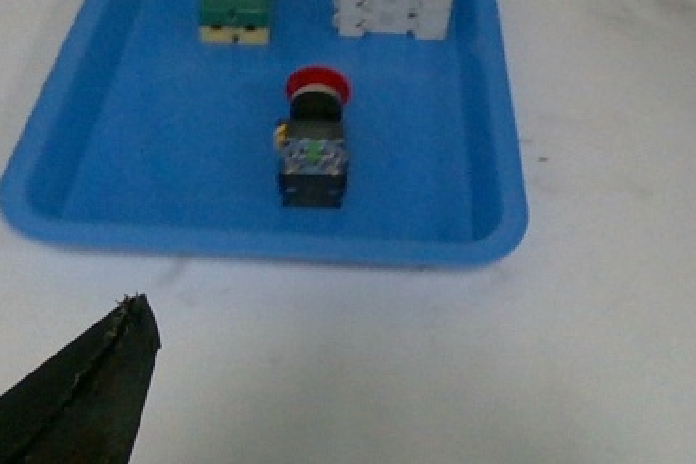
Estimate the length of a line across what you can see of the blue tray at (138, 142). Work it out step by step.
Actual size ≈ 26.1 cm
Edge pixels: (57, 60), (511, 93)
Size in pixels = √((511 − 57)² + (93 − 60)²) = 455 px
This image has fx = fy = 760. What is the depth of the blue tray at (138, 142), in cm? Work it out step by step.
Depth = focal length × actual size ÷ size in pixels = 760 × 26.1 ÷ 455 = 43.6 cm
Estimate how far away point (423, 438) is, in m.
0.331
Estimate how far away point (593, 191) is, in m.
0.436
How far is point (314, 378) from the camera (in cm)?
34.6
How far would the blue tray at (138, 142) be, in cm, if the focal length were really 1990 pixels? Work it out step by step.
Depth = focal length × actual size ÷ size in pixels = 1990 × 26.1 ÷ 455 = 114.2 cm
